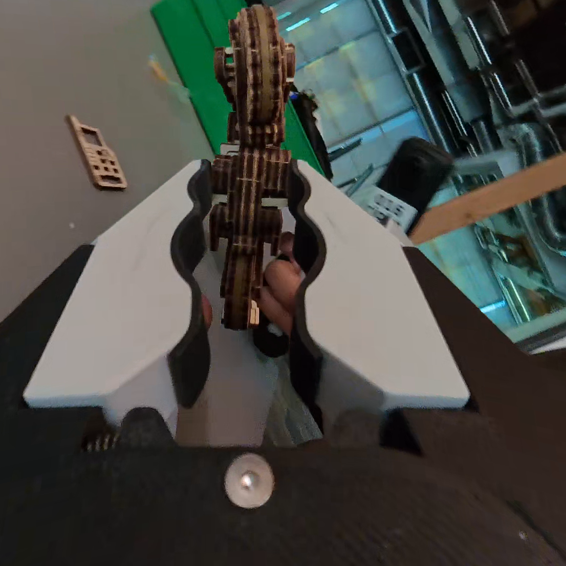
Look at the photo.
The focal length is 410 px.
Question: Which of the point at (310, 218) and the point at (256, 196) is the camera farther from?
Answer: the point at (256, 196)

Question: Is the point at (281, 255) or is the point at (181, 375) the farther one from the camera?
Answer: the point at (281, 255)

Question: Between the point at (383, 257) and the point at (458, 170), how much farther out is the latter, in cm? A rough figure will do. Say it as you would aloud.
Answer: four hundred sixty-four centimetres

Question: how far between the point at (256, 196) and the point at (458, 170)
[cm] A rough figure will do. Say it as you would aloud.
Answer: five hundred twenty centimetres

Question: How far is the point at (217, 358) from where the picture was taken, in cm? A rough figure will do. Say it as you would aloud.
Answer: twenty-six centimetres

